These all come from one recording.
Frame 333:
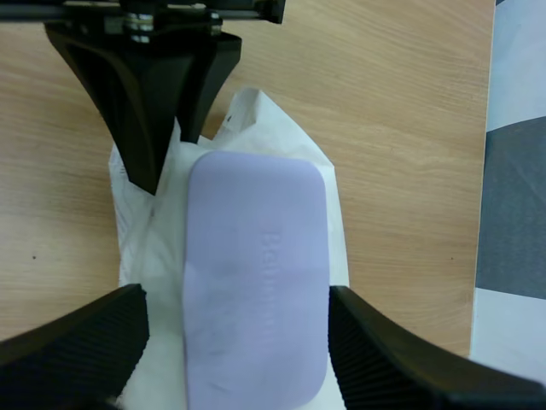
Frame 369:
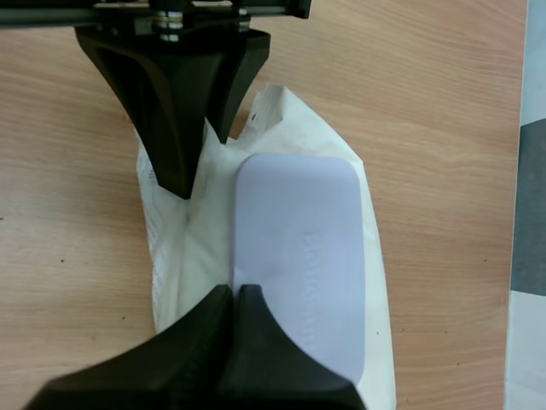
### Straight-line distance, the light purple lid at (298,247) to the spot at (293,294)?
It comes to 0.7 inches.

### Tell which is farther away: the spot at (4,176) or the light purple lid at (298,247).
The spot at (4,176), it's more distant.

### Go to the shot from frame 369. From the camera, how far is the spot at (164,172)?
Around 6.5 inches.

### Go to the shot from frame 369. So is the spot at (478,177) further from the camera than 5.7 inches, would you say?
yes

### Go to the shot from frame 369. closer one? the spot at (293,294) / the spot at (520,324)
The spot at (293,294) sits closer.

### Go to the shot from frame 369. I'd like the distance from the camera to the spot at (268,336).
Somewhere near 3.0 inches.

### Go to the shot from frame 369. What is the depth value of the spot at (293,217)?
I'd estimate 5.2 inches.

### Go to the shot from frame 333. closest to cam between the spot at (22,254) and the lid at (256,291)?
The lid at (256,291), by the look of it.

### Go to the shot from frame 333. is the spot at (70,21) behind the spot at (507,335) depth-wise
no

